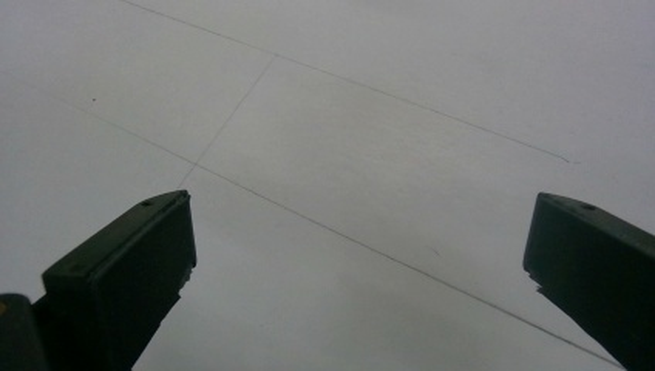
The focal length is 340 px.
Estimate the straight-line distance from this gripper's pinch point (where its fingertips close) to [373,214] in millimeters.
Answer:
69

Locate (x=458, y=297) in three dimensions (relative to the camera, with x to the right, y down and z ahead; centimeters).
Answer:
(6.3, 5.4, 16.0)

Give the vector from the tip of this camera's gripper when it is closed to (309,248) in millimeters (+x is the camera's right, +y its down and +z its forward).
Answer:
(-18, 26, 61)

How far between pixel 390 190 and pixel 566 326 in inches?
4.04

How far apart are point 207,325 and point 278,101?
5.24 inches

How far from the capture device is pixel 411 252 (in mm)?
170

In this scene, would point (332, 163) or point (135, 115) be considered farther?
point (135, 115)

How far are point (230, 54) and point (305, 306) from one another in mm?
172

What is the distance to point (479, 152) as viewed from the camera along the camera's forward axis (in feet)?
0.627

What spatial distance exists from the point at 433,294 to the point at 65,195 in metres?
0.209

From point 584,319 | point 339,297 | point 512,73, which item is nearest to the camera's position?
point 584,319

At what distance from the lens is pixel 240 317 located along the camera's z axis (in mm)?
161

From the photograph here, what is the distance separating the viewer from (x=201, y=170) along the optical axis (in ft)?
0.637

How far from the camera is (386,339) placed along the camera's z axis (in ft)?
0.507

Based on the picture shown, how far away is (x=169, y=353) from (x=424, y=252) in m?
0.131

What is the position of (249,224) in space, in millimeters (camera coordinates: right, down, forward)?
(-41, 21, 180)

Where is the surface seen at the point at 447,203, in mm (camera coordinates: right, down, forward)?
(64, 10, 180)

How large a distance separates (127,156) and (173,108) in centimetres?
4.1

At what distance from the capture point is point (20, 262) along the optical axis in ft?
0.580

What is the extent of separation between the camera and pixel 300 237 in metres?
0.175

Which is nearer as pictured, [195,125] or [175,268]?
[175,268]

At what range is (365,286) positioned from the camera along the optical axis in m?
0.164

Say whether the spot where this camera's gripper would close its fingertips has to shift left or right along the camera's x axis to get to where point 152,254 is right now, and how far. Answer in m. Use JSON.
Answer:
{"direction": "left", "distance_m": 0.047}

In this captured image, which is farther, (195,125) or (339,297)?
(195,125)

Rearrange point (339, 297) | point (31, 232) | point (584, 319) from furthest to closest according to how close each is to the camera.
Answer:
1. point (31, 232)
2. point (339, 297)
3. point (584, 319)

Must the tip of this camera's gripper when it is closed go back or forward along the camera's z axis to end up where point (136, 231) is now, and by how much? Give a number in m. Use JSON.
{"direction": "back", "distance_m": 0.043}

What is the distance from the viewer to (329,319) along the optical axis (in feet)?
0.521
